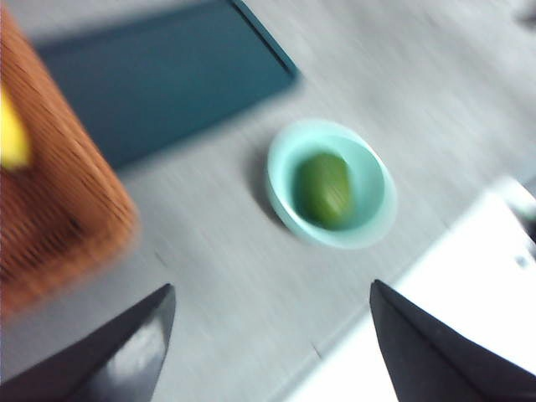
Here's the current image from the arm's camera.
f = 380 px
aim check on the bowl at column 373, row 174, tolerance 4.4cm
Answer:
nope
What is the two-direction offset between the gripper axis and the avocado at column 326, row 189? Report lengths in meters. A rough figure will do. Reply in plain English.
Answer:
Aligning the claw with the avocado at column 326, row 189 in the gripper's own frame takes 0.05m right and 0.04m down.
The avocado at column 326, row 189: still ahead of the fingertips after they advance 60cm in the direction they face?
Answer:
nope
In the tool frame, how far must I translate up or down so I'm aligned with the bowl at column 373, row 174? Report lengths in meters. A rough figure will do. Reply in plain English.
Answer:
The up/down offset of the bowl at column 373, row 174 from the tool axis, in the gripper frame, is 0.04m down.
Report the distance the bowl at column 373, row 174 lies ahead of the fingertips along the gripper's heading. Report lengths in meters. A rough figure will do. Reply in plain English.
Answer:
In the gripper's forward direction, the gap from the tips to the bowl at column 373, row 174 measures 0.26m.
